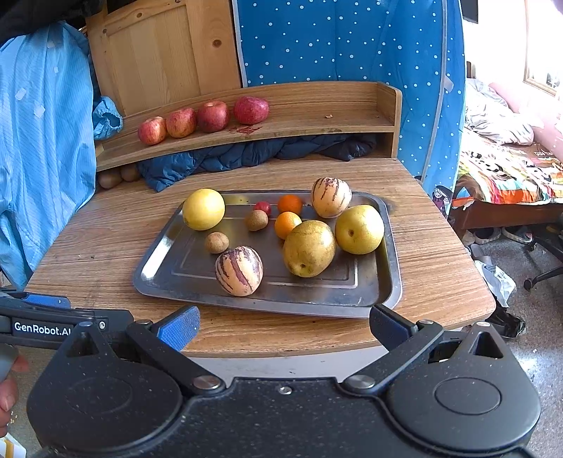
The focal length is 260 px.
I'd like the distance from the camera to pixel (223, 193). Roughly is fine. Tell me briefly. -> Roughly 40 centimeters from the viewpoint.
Determine whether pixel (368, 177) is positioned at a distance of less than 76 centimeters from the camera. -> Yes
How far apart, point to point, are pixel (388, 320) and pixel (118, 128)? Roughly is fine. Tell me briefly. -> Close to 62 centimeters.
